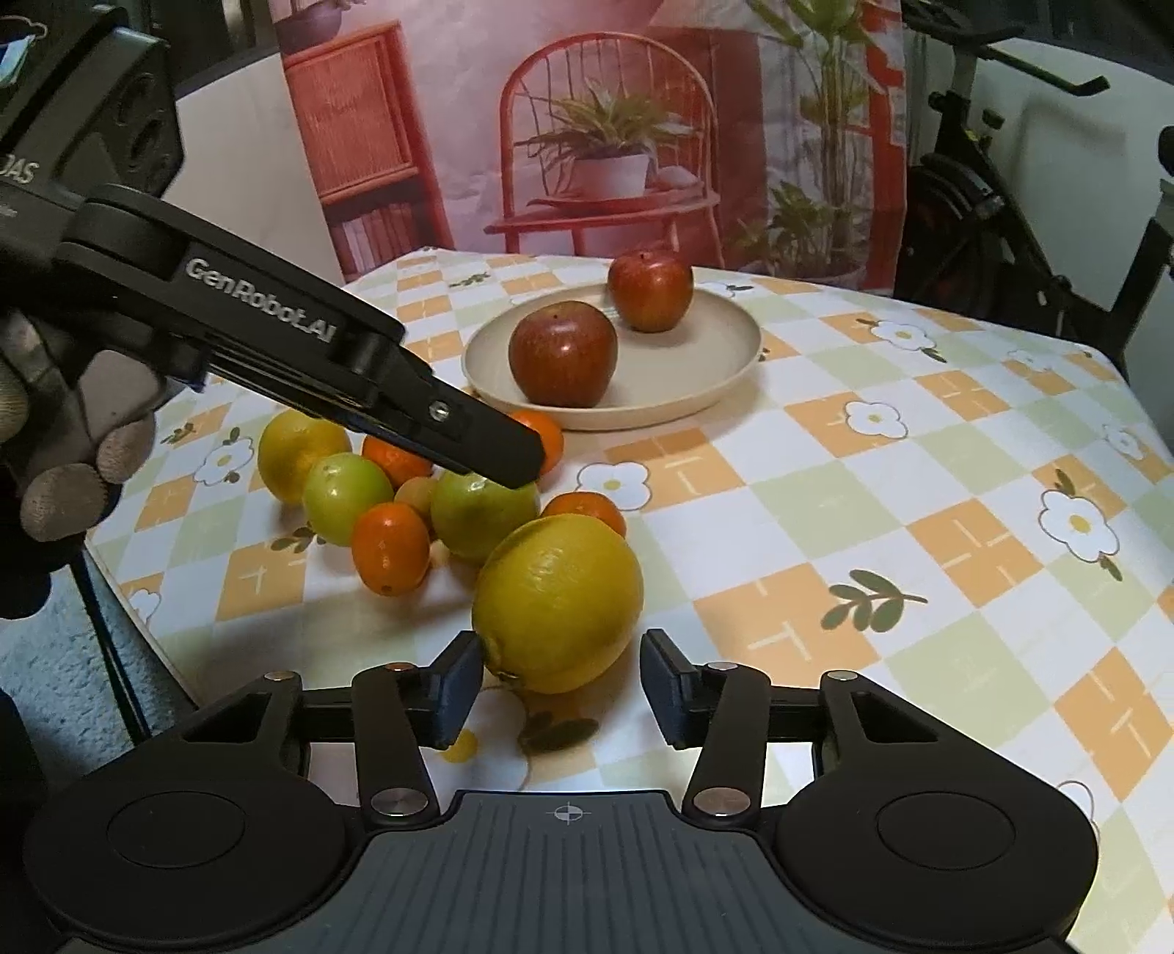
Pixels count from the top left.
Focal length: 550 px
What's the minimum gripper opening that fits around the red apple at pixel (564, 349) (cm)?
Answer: About 6.0 cm.
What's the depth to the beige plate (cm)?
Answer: About 33.2 cm.
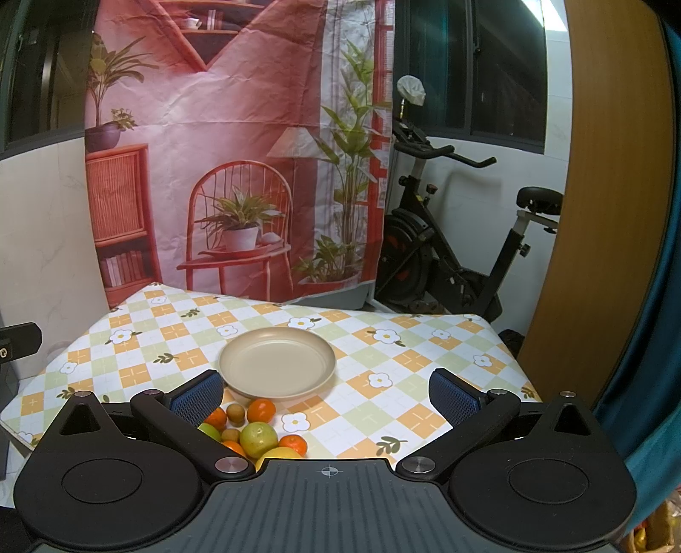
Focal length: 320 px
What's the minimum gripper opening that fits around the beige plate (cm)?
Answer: About 19.4 cm.
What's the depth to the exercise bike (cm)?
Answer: About 149.3 cm.
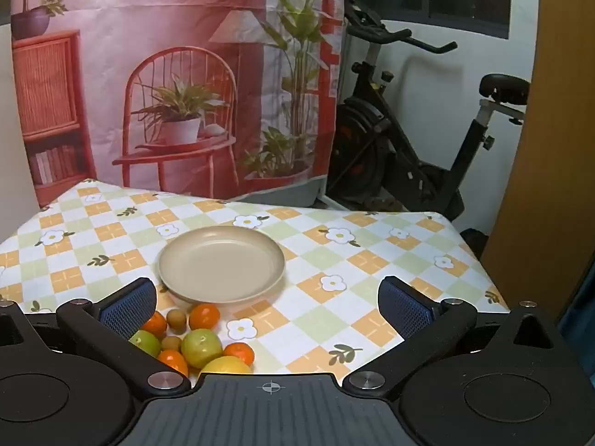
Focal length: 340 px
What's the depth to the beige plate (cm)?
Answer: About 54.1 cm.
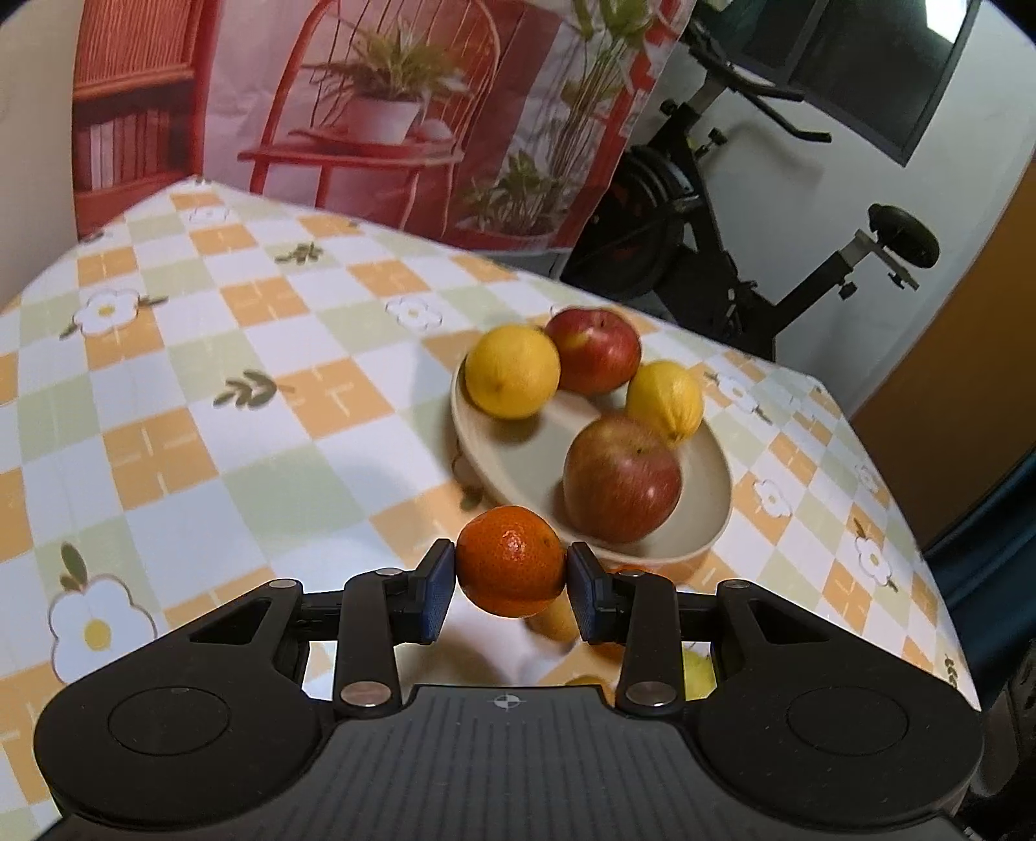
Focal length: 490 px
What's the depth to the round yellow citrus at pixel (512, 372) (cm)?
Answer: About 27.0 cm.
